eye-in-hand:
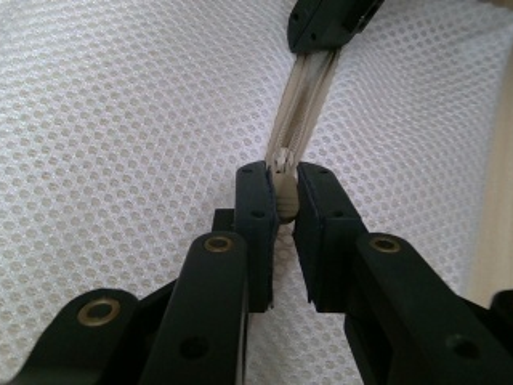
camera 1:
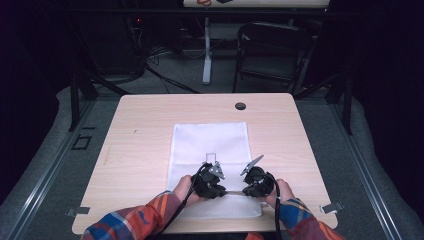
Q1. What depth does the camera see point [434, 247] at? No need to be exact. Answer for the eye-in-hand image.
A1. around 133 millimeters

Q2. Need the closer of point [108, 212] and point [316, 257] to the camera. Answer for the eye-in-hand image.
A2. point [316, 257]

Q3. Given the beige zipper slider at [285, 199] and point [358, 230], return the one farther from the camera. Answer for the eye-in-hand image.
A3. the beige zipper slider at [285, 199]

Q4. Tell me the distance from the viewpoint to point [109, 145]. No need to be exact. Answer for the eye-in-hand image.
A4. around 123 millimeters

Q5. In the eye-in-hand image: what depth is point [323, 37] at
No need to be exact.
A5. around 130 millimeters

